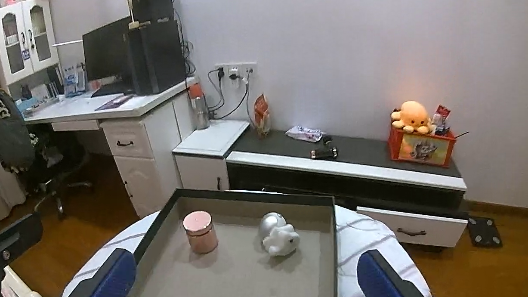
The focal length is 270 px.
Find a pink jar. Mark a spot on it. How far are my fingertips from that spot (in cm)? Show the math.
Where the fingertips would meet: pixel (246, 250), depth: about 12.9 cm
Pink jar: pixel (198, 224), depth: about 39.1 cm
Forward = object depth - fingertip depth = 39.1 - 12.9 = 26.2 cm
Right of the fingertips: about -7.1 cm
Down from the fingertips: about 3.5 cm
Total distance = sqrt(forward^2 + right^2 + down^2) = sqrt(26.2^2 + (-7.1)^2 + 3.5^2) = 27.4 cm
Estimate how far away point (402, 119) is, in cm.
104.8
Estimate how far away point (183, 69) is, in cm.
140.5
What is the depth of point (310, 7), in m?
1.07
